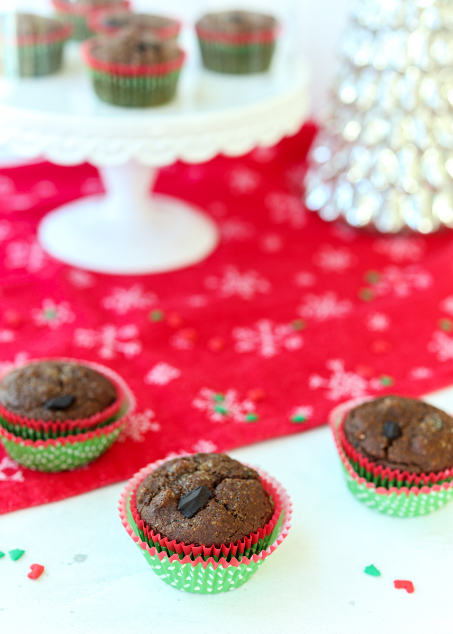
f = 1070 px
1. Need to know how long the muffin wrapper rim located at 200,559 is before moving on.
7.5cm
2. hey which is further back, the cupcake liner located at 199,565 or the red striped cupcake liner located at 129,67
the red striped cupcake liner
3. I'm wondering whether the cupcake liner located at 199,565 is less wide than 15cm.
yep
4. What is the real-world size of the red striped cupcake liner located at 129,67 at its longest?
5.8cm
